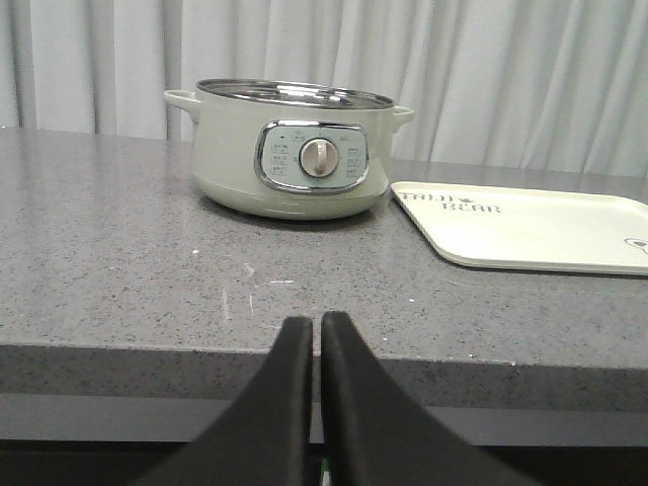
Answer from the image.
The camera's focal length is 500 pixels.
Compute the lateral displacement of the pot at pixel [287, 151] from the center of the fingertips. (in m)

0.019m left

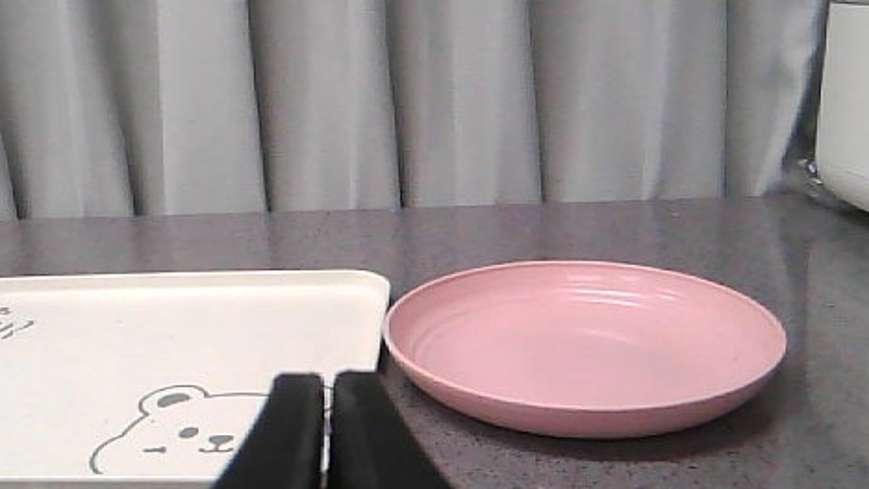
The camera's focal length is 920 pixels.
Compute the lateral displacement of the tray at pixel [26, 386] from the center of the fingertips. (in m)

0.163m left

